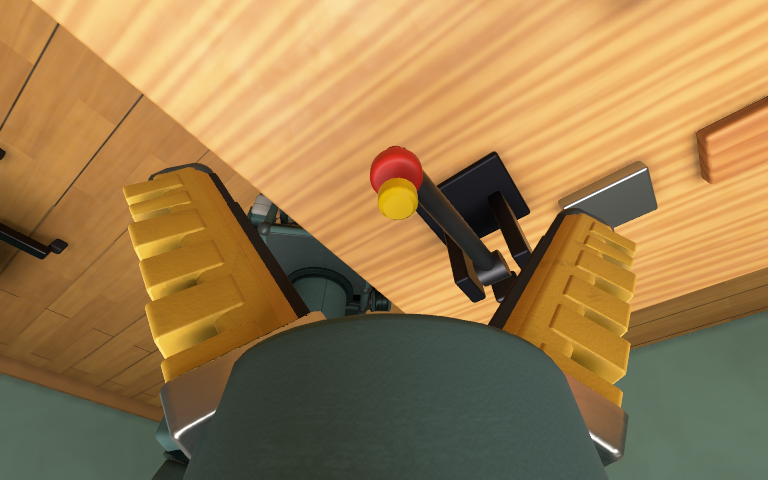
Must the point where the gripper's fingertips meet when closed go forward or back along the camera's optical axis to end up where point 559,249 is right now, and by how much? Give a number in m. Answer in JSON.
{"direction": "back", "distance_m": 0.025}

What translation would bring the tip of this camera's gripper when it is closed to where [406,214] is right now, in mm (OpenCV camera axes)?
(10, -7, 58)

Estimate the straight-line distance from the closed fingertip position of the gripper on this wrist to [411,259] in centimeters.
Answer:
34.1

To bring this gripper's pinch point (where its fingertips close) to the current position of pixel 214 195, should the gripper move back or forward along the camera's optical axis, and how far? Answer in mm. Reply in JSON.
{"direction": "back", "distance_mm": 28}

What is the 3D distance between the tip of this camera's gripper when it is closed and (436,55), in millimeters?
235

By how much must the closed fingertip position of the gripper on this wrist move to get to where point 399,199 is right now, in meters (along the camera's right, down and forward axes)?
(0.006, -0.015, 0.051)

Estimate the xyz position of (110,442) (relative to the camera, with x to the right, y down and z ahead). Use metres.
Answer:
(-1.992, 1.475, 2.375)

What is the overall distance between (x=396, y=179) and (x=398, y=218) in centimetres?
2.1

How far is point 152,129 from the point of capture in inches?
44.36

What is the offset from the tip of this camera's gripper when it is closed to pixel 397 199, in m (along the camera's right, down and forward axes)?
(0.005, -0.015, 0.051)

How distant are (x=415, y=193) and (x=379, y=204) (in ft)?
0.066

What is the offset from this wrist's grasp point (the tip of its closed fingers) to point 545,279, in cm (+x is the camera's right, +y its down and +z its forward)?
(3.9, 1.7, -3.6)

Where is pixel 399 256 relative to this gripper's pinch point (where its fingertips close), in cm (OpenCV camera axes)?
(2.0, 2.9, 33.3)

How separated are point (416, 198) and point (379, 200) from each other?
0.064 ft

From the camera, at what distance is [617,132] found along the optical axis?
334 mm

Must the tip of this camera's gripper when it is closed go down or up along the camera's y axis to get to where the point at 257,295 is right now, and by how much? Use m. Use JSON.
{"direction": "down", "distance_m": 0.018}

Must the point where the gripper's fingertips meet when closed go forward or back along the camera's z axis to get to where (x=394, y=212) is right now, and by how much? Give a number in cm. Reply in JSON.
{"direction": "forward", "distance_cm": 5.7}

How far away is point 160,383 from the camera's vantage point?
94.34 inches

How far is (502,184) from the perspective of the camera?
363 mm

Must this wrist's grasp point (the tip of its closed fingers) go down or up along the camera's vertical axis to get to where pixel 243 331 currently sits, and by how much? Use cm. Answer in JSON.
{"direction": "down", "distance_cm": 2.3}
